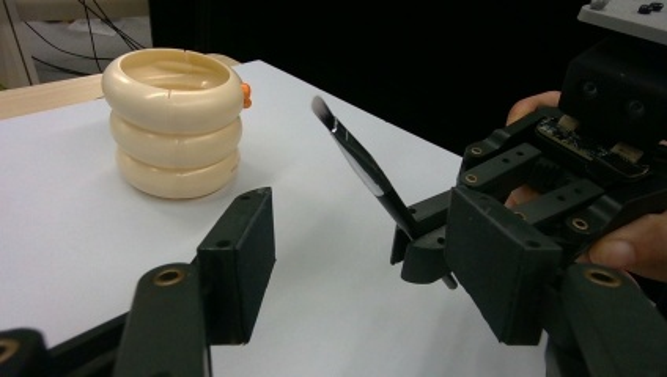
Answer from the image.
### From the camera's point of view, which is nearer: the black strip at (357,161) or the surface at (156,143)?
Between the surface at (156,143) and the black strip at (357,161), the nearer to the camera turns out to be the black strip at (357,161).

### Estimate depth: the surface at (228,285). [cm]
The surface at (228,285) sits 7.2 centimeters from the camera.

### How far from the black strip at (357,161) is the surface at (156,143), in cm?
The segment joining the surface at (156,143) and the black strip at (357,161) has a length of 20.9 centimeters.

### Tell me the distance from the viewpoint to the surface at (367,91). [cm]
The camera's distance to the surface at (367,91) comes out to 104.8 centimeters.

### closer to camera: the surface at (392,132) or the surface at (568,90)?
Comparing how far the surface at (392,132) and the surface at (568,90) are from the camera, the nearer is the surface at (568,90).

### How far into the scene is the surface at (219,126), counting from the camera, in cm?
The z-distance from the camera to the surface at (219,126) is 26.5 centimeters.

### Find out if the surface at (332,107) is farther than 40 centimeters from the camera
Yes.

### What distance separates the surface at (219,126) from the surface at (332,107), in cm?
Going straight from the surface at (219,126) to the surface at (332,107) covers 26.5 centimeters.

